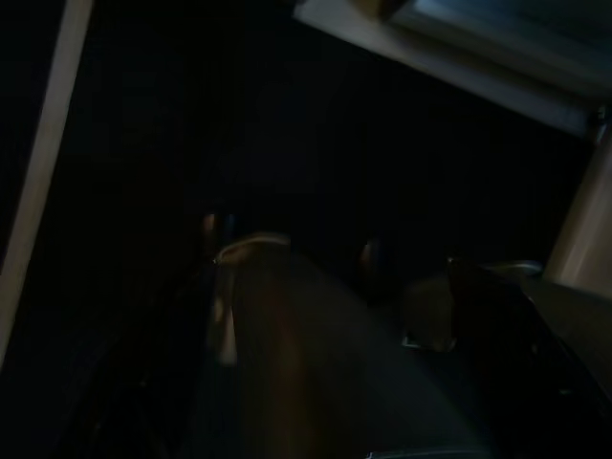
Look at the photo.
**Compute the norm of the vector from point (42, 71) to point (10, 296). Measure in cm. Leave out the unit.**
33.7

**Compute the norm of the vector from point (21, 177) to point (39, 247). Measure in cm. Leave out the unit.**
10.5

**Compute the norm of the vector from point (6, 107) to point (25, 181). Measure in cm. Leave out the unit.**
10.6

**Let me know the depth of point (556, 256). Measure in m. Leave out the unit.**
0.739

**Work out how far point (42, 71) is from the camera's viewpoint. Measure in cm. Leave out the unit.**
55.3

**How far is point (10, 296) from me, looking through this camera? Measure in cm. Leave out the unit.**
57.5

